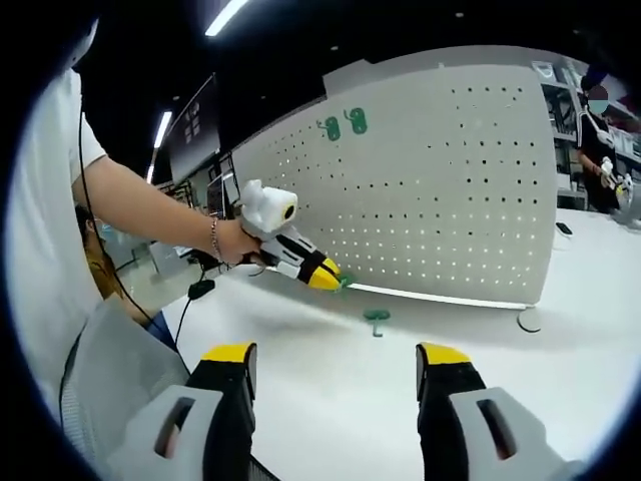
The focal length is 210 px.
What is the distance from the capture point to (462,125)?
0.21m

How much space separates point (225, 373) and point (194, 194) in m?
4.25

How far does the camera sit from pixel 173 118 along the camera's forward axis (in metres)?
2.12

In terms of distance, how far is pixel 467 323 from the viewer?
0.27 m

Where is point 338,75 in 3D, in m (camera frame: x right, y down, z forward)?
(0.079, -2.455, 2.320)

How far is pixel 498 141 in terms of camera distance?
189 mm

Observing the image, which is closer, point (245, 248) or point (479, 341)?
point (479, 341)

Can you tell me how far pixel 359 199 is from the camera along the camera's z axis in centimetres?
35.7

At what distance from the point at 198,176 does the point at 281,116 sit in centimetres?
221.1

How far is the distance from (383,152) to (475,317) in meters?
0.30

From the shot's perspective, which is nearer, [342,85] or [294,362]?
[294,362]

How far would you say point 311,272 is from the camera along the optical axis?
11.82 inches

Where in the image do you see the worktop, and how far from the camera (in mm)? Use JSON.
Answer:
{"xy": [402, 391], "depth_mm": 196}

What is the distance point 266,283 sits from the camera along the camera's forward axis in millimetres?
548

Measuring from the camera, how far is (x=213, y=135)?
614mm

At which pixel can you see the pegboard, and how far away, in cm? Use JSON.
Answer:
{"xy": [441, 190], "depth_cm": 26.9}

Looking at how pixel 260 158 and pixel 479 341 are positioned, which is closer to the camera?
pixel 479 341

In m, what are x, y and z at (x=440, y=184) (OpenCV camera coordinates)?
(0.154, -0.088, 0.266)

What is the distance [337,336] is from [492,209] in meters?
0.30
